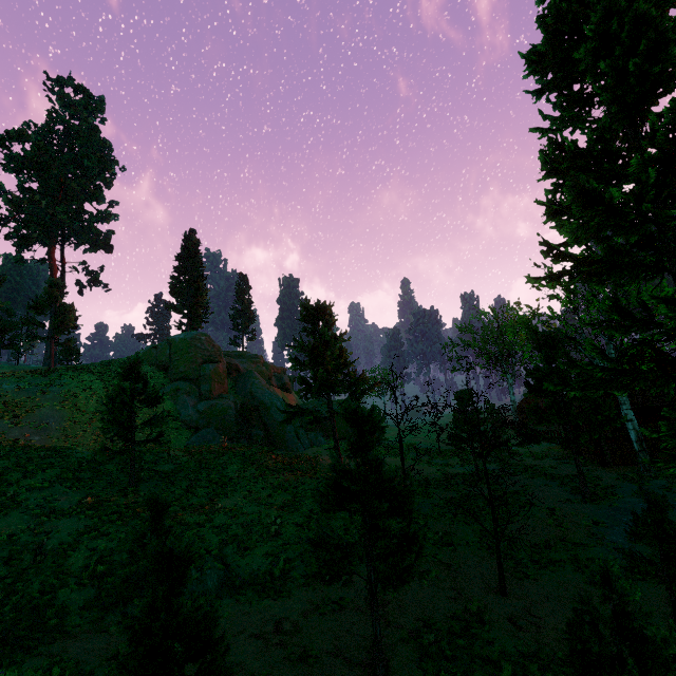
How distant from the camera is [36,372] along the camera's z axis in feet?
96.8

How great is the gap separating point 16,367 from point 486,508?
4052cm

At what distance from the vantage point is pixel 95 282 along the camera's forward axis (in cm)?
4450

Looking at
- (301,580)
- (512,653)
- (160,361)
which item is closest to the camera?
(512,653)

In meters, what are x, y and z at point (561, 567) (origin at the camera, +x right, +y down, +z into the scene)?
(8.22, 8.45, 12.43)

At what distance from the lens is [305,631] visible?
9.27m

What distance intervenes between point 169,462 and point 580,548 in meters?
20.3

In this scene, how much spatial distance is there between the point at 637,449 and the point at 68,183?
63476mm

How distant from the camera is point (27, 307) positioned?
31.1 m

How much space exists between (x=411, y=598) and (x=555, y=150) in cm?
1595

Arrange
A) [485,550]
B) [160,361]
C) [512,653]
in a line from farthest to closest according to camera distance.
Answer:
[160,361] → [485,550] → [512,653]

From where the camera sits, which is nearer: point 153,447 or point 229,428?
point 153,447

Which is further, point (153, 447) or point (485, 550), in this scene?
point (153, 447)

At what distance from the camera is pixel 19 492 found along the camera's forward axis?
45.5 ft

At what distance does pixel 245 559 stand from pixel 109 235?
51209 mm

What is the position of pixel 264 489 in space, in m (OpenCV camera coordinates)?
(-3.83, 7.92, 17.66)

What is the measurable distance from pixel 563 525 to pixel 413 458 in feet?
52.5

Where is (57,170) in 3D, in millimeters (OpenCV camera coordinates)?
(-34562, -20633, 41656)

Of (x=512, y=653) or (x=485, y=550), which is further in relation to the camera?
(x=485, y=550)

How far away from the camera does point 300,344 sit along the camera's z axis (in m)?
22.8

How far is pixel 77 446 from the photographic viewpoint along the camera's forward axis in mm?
22969

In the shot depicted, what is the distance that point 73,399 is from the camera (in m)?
26.6

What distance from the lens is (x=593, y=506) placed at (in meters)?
15.9
